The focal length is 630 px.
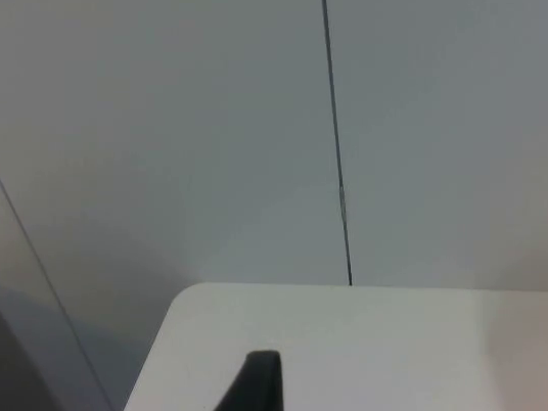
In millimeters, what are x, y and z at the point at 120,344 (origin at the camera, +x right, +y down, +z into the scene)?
(-216, 195, 892)

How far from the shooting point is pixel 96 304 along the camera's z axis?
84.6 cm

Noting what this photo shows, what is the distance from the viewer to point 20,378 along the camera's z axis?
999mm

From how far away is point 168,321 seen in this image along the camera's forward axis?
0.73m

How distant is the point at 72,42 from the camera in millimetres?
603

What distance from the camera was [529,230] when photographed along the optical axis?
636 millimetres

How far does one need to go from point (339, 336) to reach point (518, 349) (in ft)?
0.60

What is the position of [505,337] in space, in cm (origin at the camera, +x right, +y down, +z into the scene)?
(24.0, 13.8, 64.4)

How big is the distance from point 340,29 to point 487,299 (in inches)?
13.69

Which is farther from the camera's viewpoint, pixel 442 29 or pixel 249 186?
pixel 249 186

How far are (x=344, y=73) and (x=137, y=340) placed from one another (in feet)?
1.66

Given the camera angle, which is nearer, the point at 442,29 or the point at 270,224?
the point at 442,29

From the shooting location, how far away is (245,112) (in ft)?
2.01

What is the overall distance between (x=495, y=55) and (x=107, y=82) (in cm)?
36.0

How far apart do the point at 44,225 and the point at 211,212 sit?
0.705 feet

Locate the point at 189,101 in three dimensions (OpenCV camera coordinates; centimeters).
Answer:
(-8.2, -10.1, 61.7)

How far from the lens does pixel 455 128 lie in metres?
0.58

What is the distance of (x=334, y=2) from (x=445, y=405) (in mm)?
379

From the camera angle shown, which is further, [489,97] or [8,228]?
[8,228]

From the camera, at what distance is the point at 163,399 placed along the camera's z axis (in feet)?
2.10

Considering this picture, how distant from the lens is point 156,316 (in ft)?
2.75
